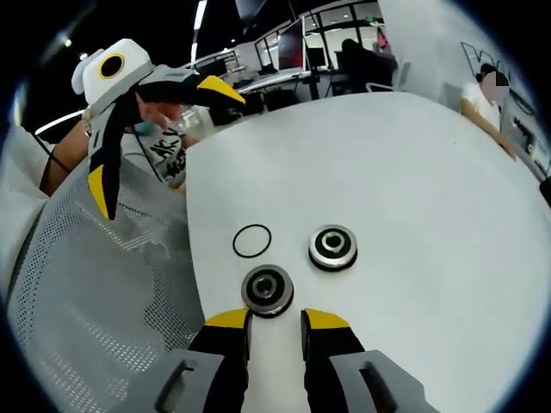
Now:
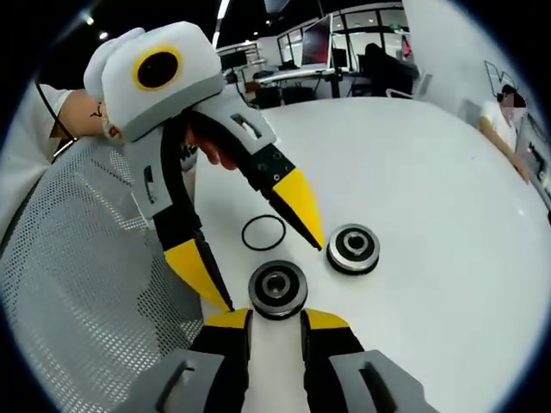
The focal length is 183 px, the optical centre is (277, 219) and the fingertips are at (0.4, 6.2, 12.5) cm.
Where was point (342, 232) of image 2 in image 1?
[320, 233]
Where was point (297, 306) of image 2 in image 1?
[286, 304]
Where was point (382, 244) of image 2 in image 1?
[360, 240]
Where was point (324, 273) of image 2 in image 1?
[307, 272]
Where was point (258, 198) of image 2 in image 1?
[245, 208]
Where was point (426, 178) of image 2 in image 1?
[405, 169]
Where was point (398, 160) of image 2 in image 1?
[376, 155]
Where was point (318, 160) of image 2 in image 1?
[299, 164]
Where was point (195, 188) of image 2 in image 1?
[186, 203]
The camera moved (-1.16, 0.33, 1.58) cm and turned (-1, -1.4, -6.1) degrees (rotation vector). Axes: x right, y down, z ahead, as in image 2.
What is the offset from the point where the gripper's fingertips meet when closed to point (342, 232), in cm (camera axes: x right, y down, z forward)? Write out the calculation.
Same point in image 1: (320, 233)
Lens distortion: too large to triangulate
Depth ≈ 13.8 cm
Right of the camera ≈ 5.1 cm
Down from the camera ≈ 1.1 cm
Offset = (right, down, depth) − fingertips = (5.1, 1.1, 13.8) − (0.4, 6.2, 12.5) = (4.7, -5.1, 1.3) cm
Between the fingers? no
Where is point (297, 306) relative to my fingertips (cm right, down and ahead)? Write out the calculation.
Same point in image 1: (286, 304)
Lens distortion: too large to triangulate
Depth ≈ 11.0 cm
Right of the camera ≈ 1.3 cm
Down from the camera ≈ 5.7 cm
Offset = (right, down, depth) − fingertips = (1.3, 5.7, 11.0) − (0.4, 6.2, 12.5) = (0.9, -0.5, -1.5) cm
Between the fingers? yes
